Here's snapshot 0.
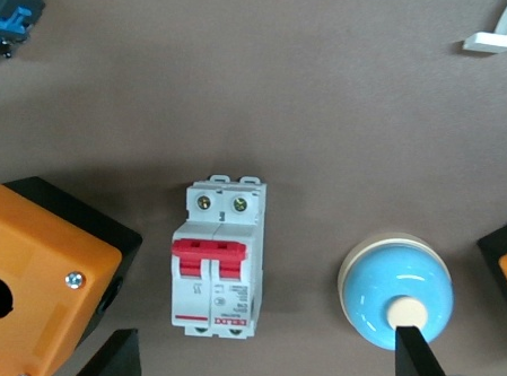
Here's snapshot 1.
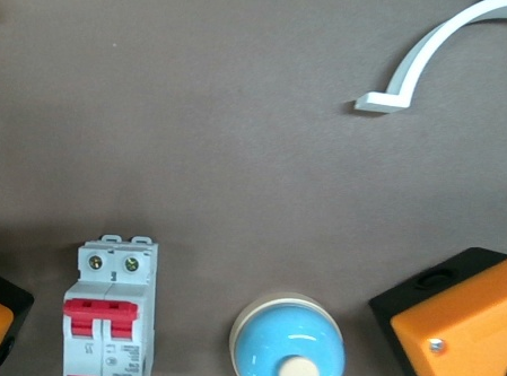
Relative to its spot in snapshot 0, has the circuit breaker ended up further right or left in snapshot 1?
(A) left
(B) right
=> (A)
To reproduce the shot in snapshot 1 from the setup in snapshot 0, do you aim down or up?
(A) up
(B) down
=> (A)
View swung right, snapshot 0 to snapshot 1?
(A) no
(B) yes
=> (B)
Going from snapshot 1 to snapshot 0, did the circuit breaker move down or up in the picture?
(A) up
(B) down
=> (A)
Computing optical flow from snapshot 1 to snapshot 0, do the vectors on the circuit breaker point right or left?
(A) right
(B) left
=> (A)
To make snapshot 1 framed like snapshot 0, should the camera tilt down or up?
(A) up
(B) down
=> (B)
